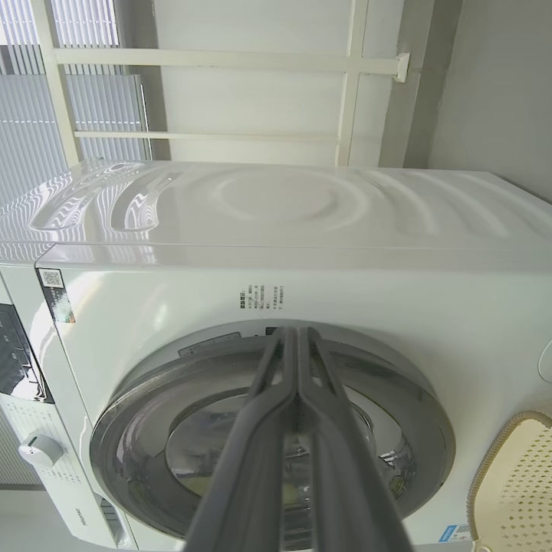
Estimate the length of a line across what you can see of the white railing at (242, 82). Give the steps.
Physical span ≈ 78.9 cm
Edge pixels: (47, 82), (358, 82)
Apparent span = 358 - 47 = 311 px
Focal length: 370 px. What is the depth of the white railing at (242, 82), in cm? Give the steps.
Distance = focal length · physical span / apparent span = 370 · 78.9 / 311 = 93.9 cm
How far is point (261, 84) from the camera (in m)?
0.999
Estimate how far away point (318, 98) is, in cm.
101.7
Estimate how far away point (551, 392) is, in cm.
45.8
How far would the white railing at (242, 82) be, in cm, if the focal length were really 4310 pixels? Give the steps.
Distance = focal length · physical span / apparent span = 4310 · 78.9 / 311 = 1093.4 cm
